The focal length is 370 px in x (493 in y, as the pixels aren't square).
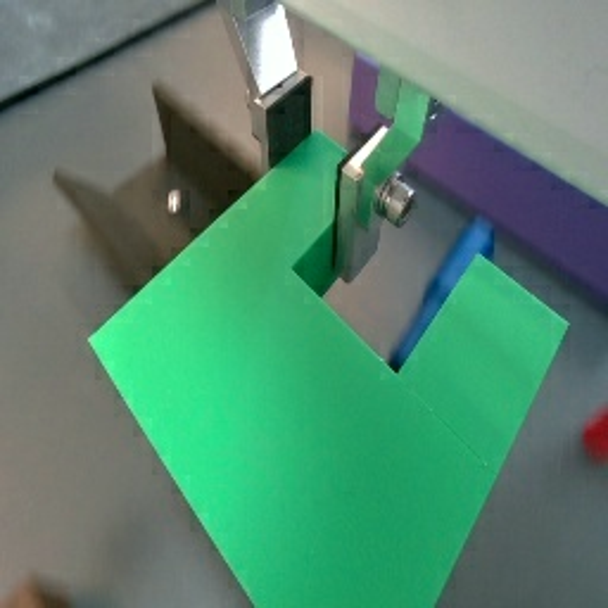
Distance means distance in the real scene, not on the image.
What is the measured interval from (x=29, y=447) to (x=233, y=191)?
0.520ft

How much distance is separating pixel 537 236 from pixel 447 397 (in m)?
0.193

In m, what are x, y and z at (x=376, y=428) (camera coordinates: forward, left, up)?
(0.099, -0.021, -0.025)

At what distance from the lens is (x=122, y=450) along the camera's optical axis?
0.193 m

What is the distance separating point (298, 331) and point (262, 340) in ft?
0.036

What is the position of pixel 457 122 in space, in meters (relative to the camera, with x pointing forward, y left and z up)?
(0.249, -0.108, 0.092)

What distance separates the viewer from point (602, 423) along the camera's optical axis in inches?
7.38

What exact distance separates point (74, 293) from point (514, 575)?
27.2 centimetres

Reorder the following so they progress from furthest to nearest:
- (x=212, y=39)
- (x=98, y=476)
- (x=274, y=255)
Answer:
(x=212, y=39) → (x=98, y=476) → (x=274, y=255)

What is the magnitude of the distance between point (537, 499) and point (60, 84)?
1.470ft

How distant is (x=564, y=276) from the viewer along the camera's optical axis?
0.250 metres

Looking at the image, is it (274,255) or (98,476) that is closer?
(274,255)

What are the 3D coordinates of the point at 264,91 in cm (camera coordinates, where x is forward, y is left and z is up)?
(13.3, 1.2, 5.7)

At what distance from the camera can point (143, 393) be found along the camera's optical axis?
10.7 centimetres

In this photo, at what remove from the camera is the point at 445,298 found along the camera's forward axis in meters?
0.218

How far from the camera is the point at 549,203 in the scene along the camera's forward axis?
0.757ft

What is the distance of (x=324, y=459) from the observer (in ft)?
0.318

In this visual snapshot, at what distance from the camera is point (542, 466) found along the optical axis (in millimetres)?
192

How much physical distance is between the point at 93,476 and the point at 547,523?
0.742 ft

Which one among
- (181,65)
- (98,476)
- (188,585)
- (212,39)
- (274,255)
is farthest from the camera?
(212,39)

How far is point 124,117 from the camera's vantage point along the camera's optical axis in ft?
1.072

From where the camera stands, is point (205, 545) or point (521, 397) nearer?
point (521, 397)

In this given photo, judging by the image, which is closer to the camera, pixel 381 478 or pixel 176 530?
pixel 381 478
